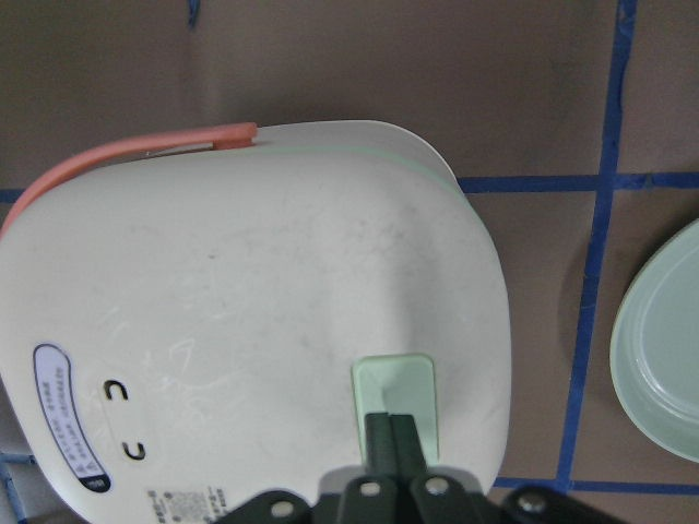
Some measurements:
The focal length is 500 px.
closer one (the spot at pixel (x=672, y=195), the spot at pixel (x=465, y=331)): The spot at pixel (x=465, y=331)
the spot at pixel (x=177, y=352) z distance from camera: 159 mm
depth to the button @ (x=393, y=381): 156 mm
depth to the spot at pixel (x=154, y=301): 154 mm
distance from camera to the spot at pixel (x=367, y=217): 143 mm
nearest to cam (the spot at pixel (x=335, y=280)|the spot at pixel (x=31, y=72)): The spot at pixel (x=335, y=280)
range the button @ (x=393, y=381) to the spot at pixel (x=672, y=195): 245 mm
